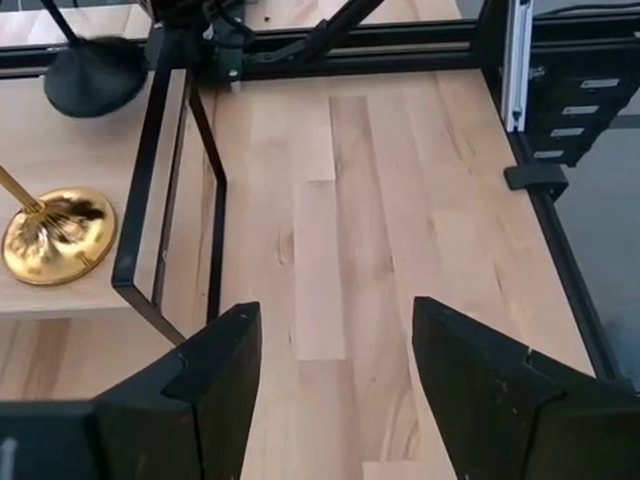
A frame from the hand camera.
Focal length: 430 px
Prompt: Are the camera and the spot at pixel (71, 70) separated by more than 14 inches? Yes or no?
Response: no

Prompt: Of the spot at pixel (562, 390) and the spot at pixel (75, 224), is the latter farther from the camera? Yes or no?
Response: yes

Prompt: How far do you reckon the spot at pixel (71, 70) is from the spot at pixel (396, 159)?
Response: The distance separating the spot at pixel (71, 70) and the spot at pixel (396, 159) is roughly 12.5 inches.

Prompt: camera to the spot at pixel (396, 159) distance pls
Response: Looking through the camera, the spot at pixel (396, 159) is about 18.6 inches away.

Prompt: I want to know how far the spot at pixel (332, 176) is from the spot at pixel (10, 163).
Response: The spot at pixel (332, 176) and the spot at pixel (10, 163) sit about 11.3 inches from each other.

